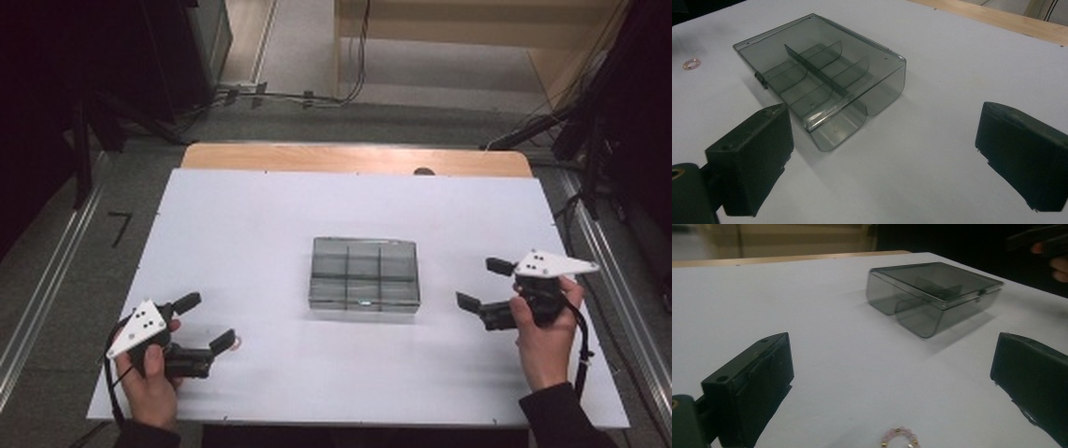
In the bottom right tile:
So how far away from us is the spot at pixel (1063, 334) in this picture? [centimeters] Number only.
32.7
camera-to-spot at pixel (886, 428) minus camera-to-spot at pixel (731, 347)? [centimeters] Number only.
-4.1
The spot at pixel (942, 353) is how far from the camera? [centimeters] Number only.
22.9
